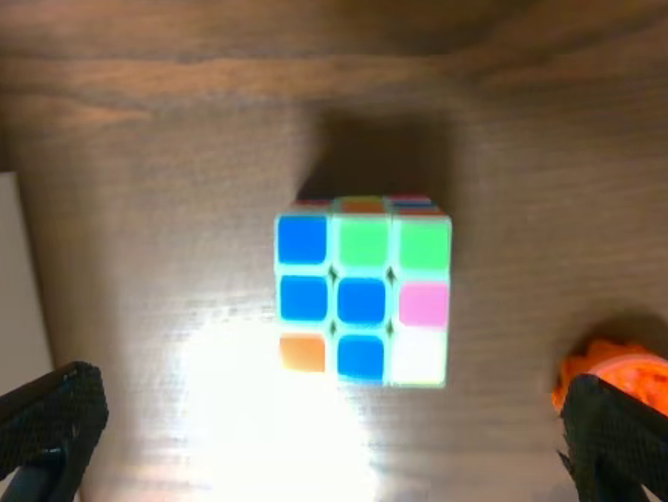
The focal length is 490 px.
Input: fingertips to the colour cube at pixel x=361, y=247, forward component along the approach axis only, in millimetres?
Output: 65 mm in the pointing direction.
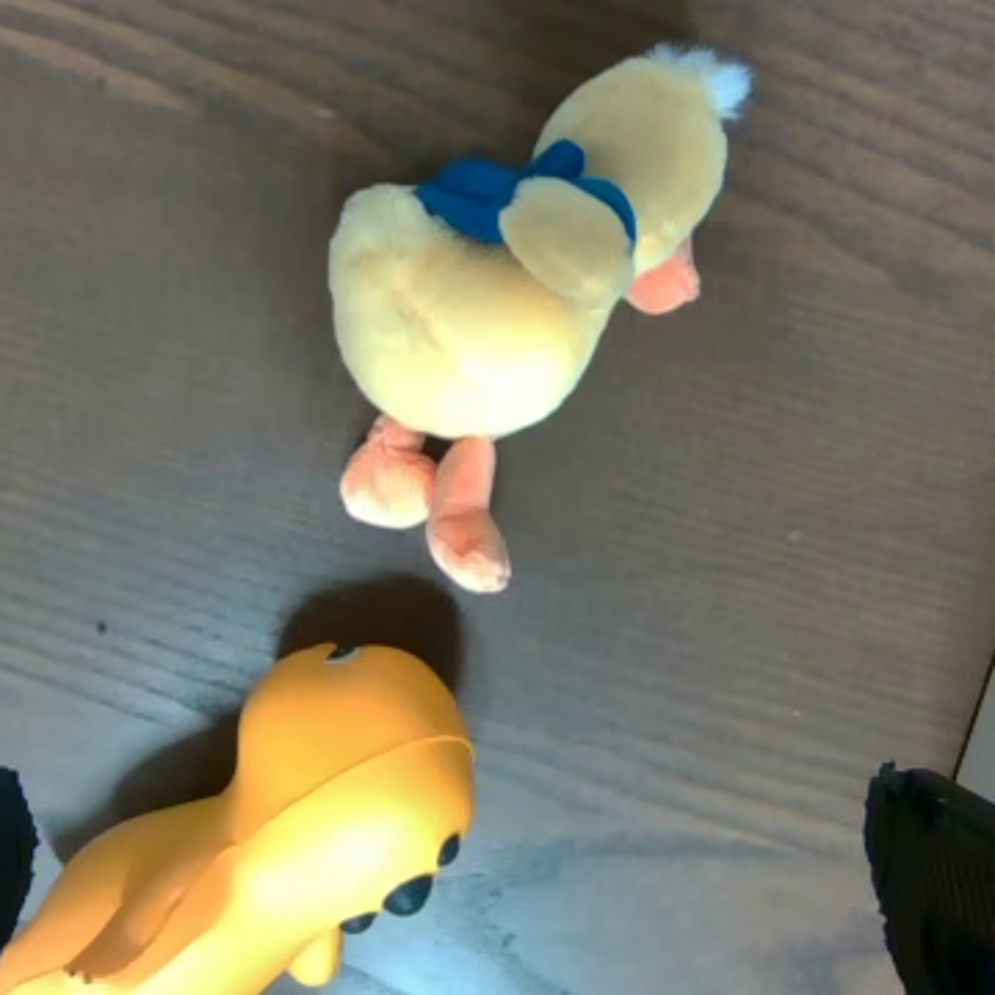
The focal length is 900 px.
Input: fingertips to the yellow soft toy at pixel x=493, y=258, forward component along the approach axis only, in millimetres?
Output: 139 mm in the pointing direction.
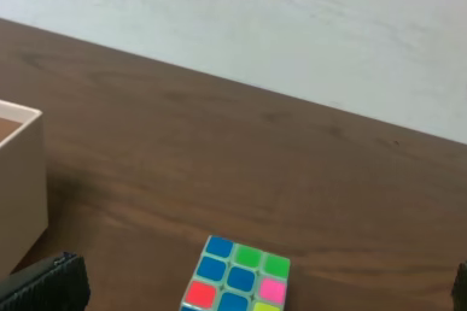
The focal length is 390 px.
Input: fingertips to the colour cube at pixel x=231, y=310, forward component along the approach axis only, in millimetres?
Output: 84 mm in the pointing direction.
